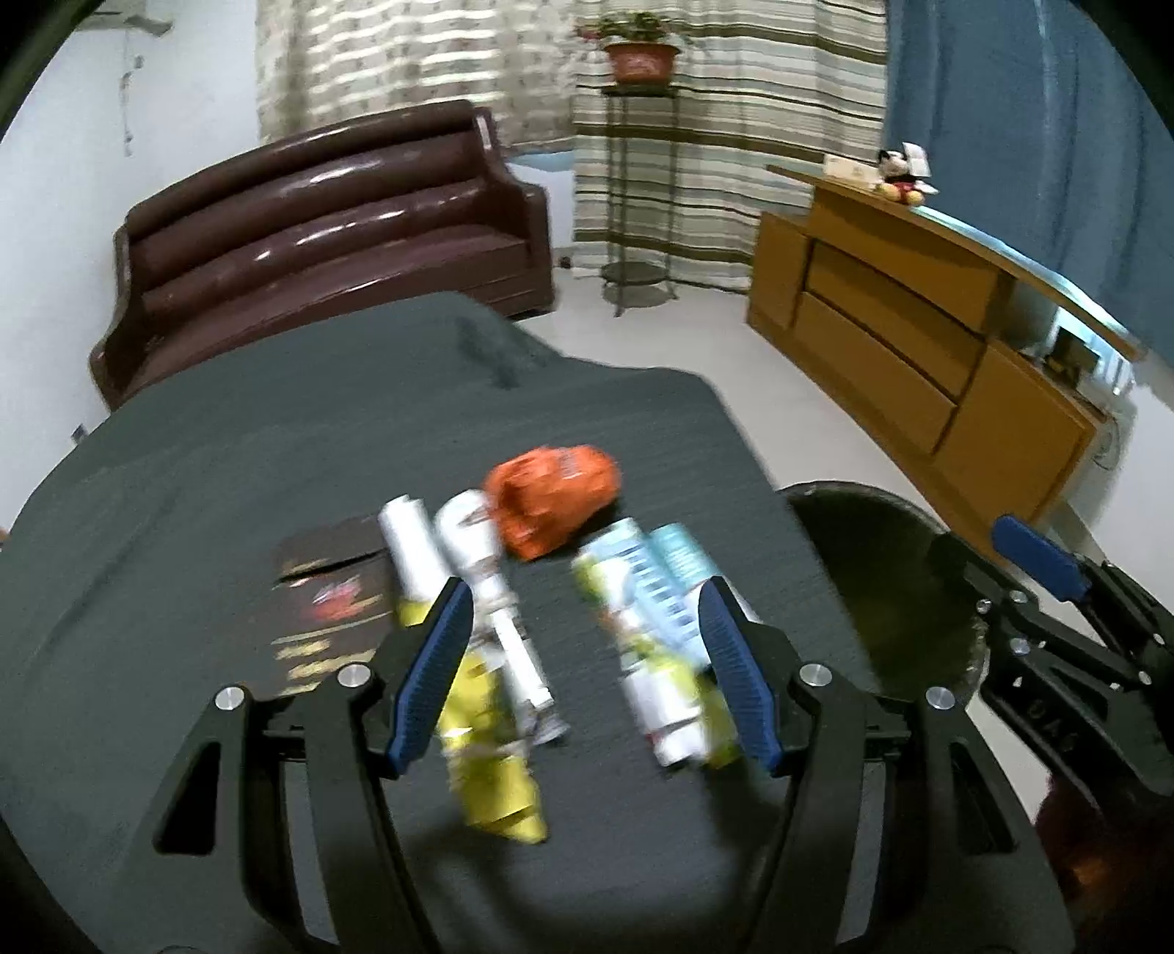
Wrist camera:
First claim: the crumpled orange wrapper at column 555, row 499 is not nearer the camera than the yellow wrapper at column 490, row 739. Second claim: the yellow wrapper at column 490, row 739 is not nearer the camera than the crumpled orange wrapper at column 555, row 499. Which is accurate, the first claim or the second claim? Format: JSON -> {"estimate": "the first claim"}
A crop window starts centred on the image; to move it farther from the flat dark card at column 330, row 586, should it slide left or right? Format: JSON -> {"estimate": "right"}
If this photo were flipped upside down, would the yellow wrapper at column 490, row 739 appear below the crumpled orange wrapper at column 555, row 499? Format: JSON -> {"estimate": "no"}
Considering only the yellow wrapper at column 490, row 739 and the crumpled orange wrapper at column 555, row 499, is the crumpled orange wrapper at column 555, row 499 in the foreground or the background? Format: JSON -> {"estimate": "the background"}
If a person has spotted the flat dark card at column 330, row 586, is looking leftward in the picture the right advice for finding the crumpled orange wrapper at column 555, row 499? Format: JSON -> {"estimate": "no"}
